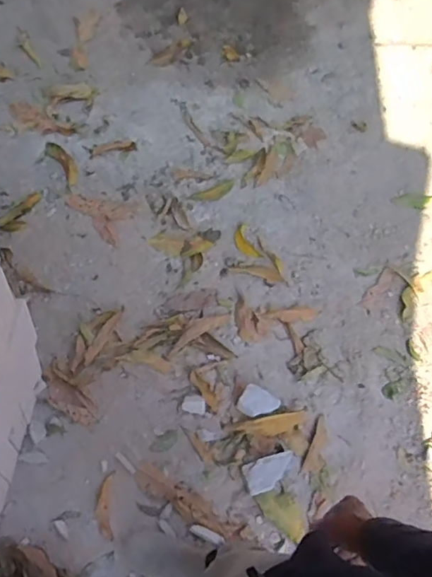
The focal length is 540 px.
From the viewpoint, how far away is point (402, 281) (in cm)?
182.4

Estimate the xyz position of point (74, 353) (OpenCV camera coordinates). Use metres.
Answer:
(-0.404, 0.184, 1.529)

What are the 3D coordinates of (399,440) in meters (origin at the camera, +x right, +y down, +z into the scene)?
(0.520, 0.430, 1.546)

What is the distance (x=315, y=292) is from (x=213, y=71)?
3.692 feet

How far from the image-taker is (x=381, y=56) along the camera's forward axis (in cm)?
237.6

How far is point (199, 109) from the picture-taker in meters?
2.175

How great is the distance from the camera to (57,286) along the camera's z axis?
5.442ft

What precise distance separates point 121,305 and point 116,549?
0.677 meters

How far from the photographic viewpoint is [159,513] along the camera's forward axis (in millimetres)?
1322

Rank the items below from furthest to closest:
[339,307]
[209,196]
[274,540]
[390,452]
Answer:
[209,196], [339,307], [390,452], [274,540]

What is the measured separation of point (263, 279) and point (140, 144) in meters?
0.723

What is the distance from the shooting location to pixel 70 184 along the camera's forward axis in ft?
6.190

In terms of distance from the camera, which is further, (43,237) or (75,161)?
(75,161)

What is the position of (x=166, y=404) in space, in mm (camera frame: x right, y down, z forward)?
(-136, 318, 1484)

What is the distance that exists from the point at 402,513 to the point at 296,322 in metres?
0.596

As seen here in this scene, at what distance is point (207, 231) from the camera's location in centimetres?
184.5

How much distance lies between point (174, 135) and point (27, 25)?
2.757 ft

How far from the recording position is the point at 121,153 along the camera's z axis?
1.986 m

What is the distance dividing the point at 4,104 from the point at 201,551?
1.686 meters

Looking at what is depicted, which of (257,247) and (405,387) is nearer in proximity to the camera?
(405,387)

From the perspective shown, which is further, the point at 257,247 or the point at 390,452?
the point at 257,247

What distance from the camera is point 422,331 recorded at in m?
1.743

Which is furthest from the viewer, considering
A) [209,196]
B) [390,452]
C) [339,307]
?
[209,196]
